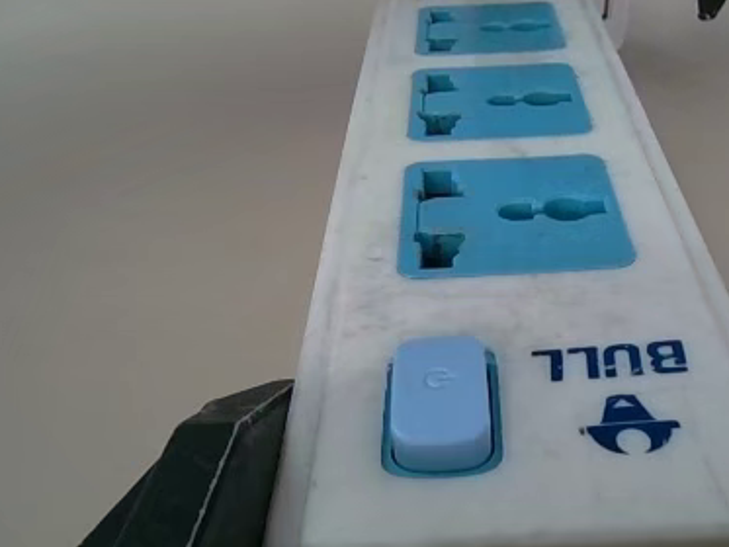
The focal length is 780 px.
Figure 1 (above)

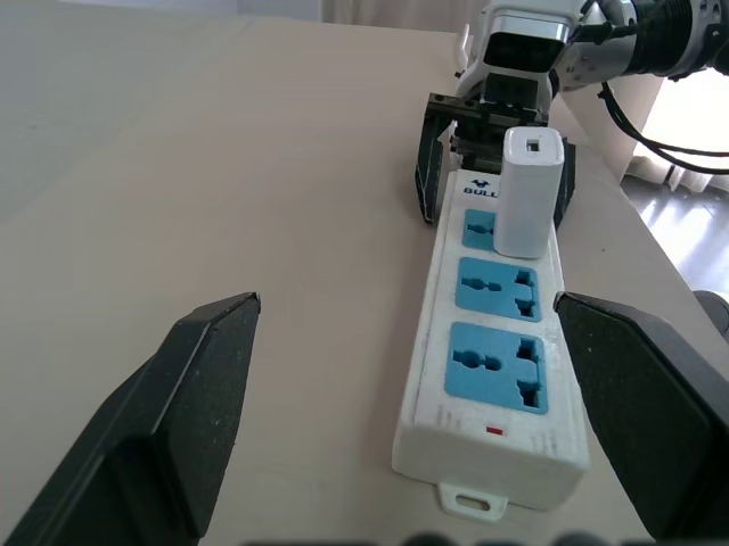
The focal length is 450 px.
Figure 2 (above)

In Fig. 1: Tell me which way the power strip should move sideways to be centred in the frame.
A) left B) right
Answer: A) left
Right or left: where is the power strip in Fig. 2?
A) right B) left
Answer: A) right
